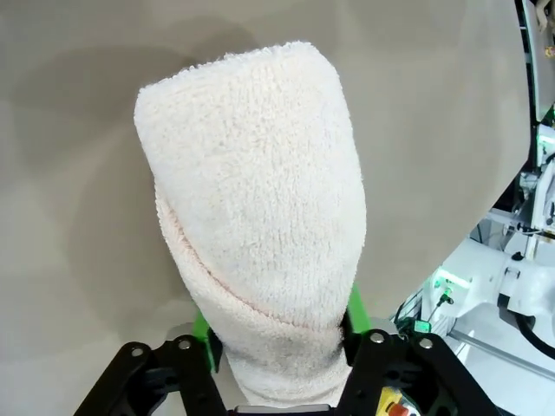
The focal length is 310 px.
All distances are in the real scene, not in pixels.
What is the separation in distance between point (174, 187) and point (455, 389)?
10.3 cm

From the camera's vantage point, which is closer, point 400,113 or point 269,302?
point 269,302

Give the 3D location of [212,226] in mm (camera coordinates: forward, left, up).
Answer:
(94, 19, -4)

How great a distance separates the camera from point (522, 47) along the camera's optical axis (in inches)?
17.44

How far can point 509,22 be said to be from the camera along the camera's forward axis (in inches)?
15.00

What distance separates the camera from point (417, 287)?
0.966 feet

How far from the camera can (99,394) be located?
0.233 ft

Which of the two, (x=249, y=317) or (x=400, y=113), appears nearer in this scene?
(x=249, y=317)

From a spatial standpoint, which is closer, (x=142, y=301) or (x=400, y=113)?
(x=142, y=301)

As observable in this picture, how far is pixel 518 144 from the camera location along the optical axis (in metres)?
0.45

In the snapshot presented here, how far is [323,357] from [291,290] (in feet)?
0.14

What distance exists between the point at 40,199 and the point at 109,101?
5.1cm

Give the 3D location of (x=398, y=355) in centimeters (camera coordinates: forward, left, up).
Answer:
(9.1, -4.0, -4.7)

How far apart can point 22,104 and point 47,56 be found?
2.2 cm

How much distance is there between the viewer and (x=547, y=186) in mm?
1308

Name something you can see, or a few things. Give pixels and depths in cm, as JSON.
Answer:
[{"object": "cream towel", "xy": [260, 217], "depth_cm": 9.2}]

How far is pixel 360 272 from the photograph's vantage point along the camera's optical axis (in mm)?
231

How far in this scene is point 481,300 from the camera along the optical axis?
56.4cm
